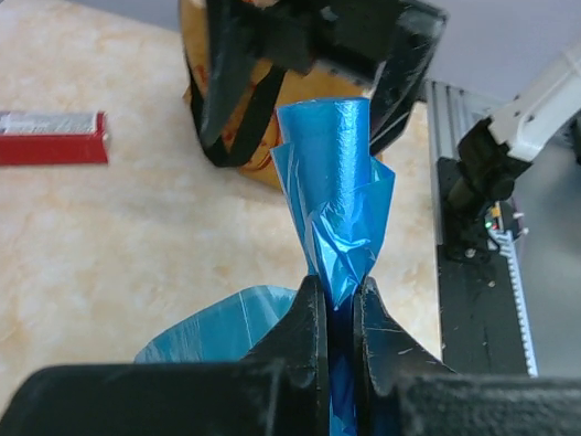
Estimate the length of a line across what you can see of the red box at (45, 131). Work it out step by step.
Physical span ~ 5.8 cm
Edges: (45, 114), (45, 163)
Apparent span = 163 - 114 = 49 px
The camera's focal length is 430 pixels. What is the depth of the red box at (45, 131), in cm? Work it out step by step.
Distance = focal length * physical span / apparent span = 430 * 5.8 / 49 = 50.9 cm
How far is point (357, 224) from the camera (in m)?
0.124
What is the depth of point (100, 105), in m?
0.593
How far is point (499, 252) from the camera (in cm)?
63.6
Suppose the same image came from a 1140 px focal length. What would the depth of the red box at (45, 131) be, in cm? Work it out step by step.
Distance = focal length * physical span / apparent span = 1140 * 5.8 / 49 = 134.9 cm
